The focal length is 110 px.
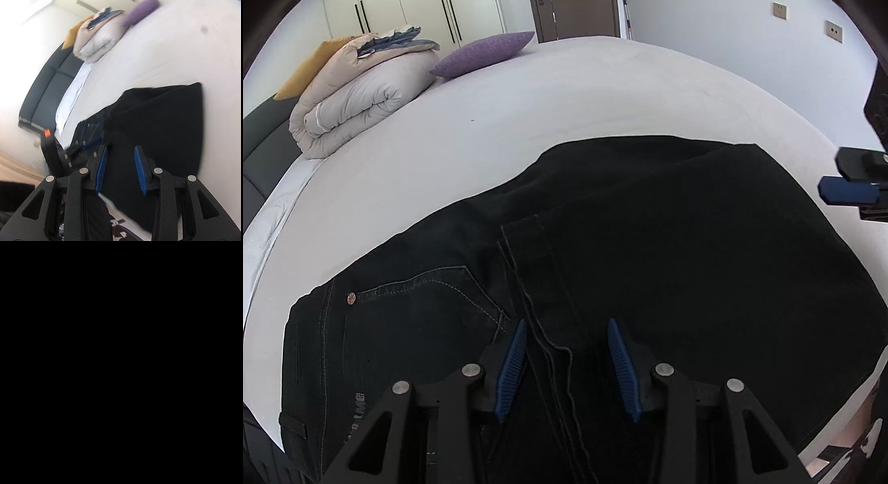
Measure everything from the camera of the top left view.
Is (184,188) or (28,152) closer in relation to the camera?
(184,188)

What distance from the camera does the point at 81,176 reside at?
2.69 inches

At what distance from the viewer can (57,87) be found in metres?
1.626

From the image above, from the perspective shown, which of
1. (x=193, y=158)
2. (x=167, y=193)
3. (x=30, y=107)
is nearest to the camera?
(x=167, y=193)

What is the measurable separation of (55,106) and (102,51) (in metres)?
1.152

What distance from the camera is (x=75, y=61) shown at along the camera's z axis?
5.590 ft

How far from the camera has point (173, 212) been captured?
4.1 cm

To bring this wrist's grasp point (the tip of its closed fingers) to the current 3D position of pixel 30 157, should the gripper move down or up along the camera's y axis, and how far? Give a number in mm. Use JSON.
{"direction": "down", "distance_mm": 654}

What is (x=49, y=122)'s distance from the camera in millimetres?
1577

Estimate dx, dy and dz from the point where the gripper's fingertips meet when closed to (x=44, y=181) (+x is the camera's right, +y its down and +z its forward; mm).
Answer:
(-56, 4, -70)

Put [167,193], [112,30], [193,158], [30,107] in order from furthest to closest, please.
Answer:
1. [30,107]
2. [112,30]
3. [193,158]
4. [167,193]

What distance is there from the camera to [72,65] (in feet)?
5.581

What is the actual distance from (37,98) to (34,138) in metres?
0.715

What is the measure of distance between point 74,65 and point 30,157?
1889mm

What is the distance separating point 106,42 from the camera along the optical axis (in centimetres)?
89.2

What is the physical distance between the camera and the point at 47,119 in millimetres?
1564

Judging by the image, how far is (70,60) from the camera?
1.676 meters

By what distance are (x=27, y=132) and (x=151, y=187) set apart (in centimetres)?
225.1

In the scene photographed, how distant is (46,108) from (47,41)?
4.801 feet

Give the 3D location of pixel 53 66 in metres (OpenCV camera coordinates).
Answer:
(-1.137, -0.922, 1.557)

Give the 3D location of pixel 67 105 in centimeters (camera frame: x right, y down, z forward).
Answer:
(-67.6, -19.0, 135.7)

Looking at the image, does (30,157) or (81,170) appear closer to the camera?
(81,170)

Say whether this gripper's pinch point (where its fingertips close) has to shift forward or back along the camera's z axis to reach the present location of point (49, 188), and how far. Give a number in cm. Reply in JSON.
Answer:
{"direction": "back", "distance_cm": 7.5}

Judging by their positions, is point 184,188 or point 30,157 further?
point 30,157

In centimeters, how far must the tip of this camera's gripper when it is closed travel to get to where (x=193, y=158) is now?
11.3

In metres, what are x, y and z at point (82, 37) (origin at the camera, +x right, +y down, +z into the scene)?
(-0.383, -0.833, 0.883)

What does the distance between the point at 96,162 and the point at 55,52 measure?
221.4cm
